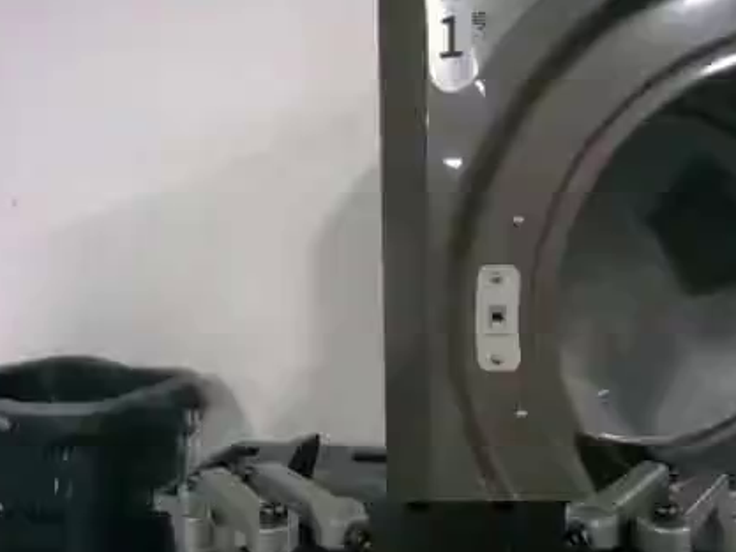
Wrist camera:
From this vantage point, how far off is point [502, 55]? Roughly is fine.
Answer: ~140 millimeters.
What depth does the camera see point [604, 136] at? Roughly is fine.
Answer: ~143 millimeters.
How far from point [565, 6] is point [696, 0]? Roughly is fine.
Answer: ~34 millimeters.
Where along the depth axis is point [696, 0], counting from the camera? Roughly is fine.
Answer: ~138 millimeters.
